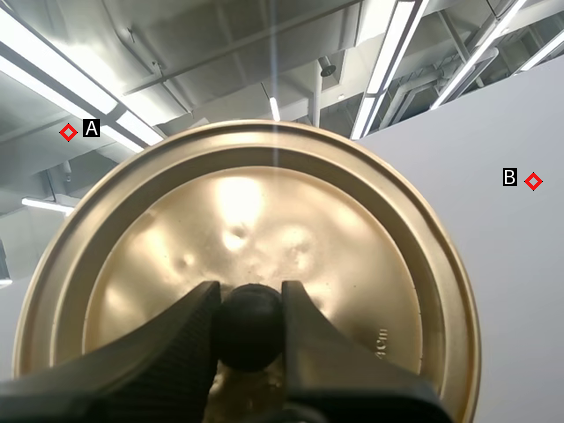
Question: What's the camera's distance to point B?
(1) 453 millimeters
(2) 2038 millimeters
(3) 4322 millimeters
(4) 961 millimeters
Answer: 1

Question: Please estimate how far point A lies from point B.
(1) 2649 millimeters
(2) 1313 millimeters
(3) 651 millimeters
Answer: 1

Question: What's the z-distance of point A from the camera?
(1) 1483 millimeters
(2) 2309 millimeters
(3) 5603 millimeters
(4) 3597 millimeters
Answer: 2

